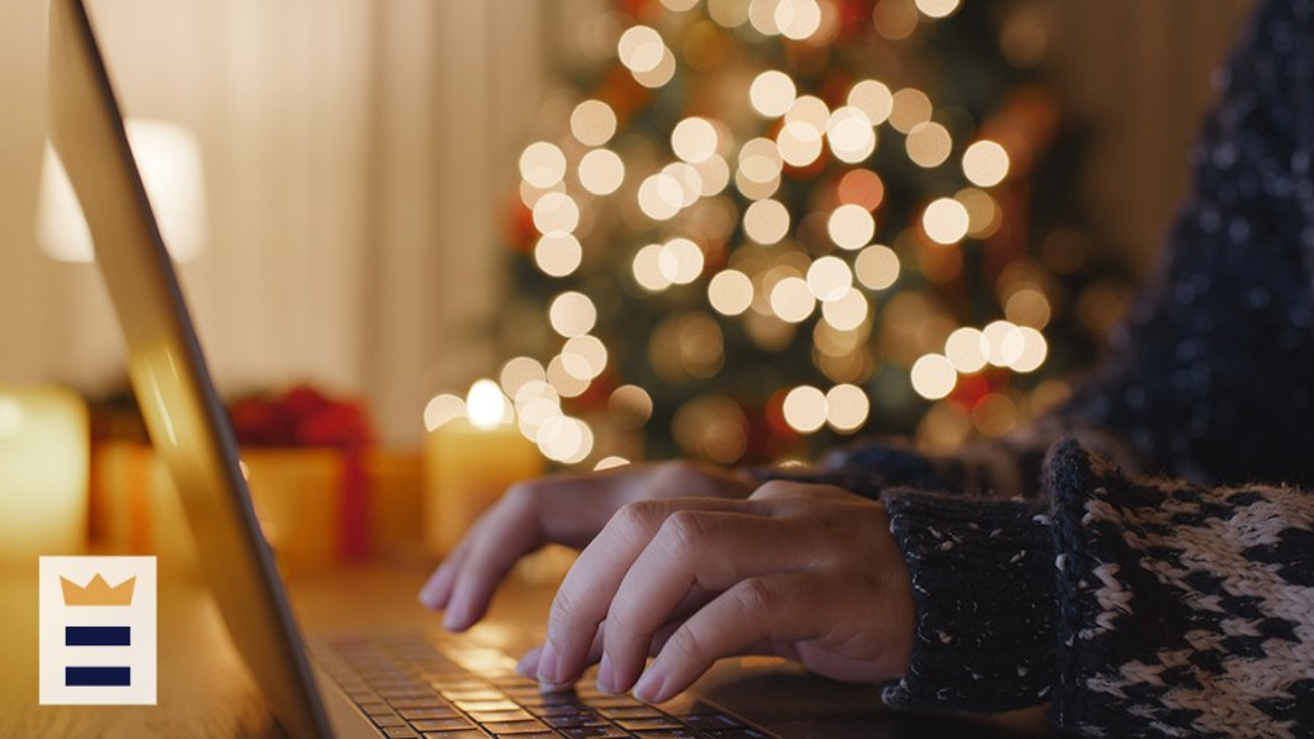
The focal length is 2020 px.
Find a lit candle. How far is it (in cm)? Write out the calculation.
Position in the image: (472, 465)
Edge pixels: (429, 552), (504, 396)
Span in pixels = √((504 - 429)² + (552 - 396)²) = 173 px
Real span ≈ 9.5 cm
Distance = focal length · real span / span in pixels = 2020 · 9.5 / 173 = 110.9 cm
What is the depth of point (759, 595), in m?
0.606
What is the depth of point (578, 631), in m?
0.634
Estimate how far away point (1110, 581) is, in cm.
60.3
